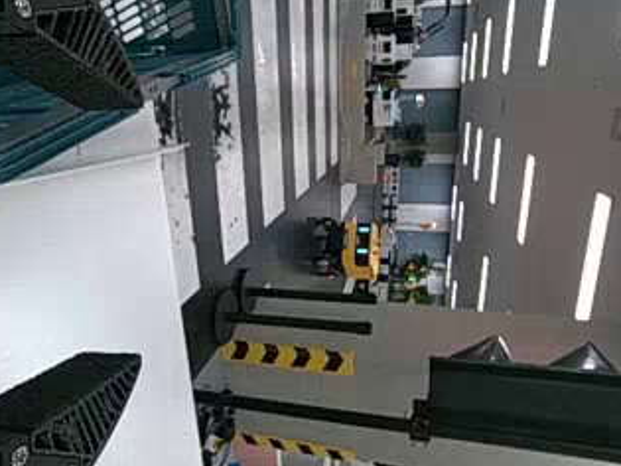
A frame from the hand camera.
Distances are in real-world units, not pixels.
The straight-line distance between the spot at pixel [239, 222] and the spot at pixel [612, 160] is 311 centimetres.
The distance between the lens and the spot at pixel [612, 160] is 356 centimetres.
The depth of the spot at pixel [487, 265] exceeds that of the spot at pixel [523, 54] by 176 centimetres.
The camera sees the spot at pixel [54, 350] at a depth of 39 centimetres.
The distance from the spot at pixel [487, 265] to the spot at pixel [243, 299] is 662 centimetres.
